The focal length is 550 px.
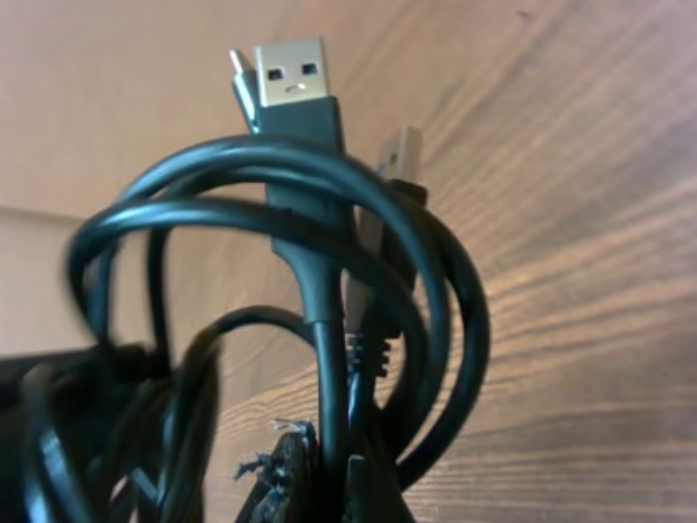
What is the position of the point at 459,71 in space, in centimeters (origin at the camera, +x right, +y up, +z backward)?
(6.5, 11.1, -31.8)

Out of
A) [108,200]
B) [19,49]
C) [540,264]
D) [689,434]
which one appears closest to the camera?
[689,434]

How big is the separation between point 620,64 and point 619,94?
0.013 m

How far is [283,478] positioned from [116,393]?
0.215 ft

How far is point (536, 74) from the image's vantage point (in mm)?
266

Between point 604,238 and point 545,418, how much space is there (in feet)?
0.272

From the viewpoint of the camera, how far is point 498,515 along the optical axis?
0.261 meters

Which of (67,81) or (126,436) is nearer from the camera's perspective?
(126,436)

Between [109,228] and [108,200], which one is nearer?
[109,228]

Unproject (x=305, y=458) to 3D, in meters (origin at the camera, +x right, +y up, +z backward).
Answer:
(-0.007, -0.030, -0.082)

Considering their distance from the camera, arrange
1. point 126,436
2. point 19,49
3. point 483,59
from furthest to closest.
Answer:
point 19,49
point 483,59
point 126,436

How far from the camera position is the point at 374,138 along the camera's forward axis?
39.6cm

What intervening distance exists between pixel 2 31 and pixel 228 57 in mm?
235

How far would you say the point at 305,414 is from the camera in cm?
45.0

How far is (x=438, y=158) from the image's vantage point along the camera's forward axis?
0.330m

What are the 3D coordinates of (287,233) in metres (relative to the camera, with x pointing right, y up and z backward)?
(-0.010, 0.005, -0.090)

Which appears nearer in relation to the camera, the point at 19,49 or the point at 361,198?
the point at 361,198

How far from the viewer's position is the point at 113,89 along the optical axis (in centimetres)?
65.9

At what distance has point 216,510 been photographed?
62.8 centimetres

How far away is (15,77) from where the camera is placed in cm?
62.6

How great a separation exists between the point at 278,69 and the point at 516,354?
7.82 inches

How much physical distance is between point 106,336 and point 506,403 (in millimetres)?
200

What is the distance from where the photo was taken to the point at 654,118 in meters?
0.212
